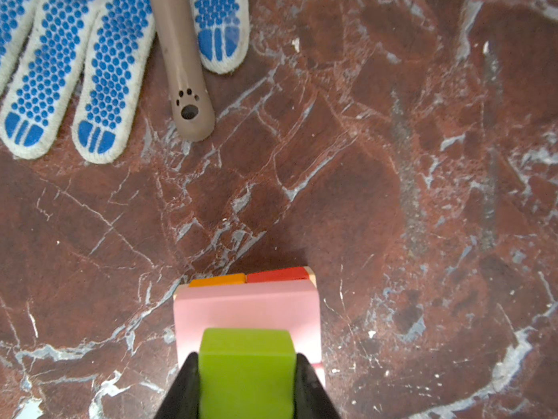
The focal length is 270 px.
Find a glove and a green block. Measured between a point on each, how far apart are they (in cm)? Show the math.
Glove: at (83, 10), depth ~ 13.6 cm
Green block: at (246, 358), depth ~ 8.1 cm
Offset across the image ~ 15.8 cm
Depth offset = 13.6 - 8.1 = 5.5 cm
Total distance = sqrt(offset across the image**2 + depth offset**2) = sqrt(15.8**2 + 5.5**2) = 16.7 cm
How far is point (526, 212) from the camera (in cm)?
15.4
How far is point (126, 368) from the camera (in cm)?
16.0
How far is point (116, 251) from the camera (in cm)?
15.4
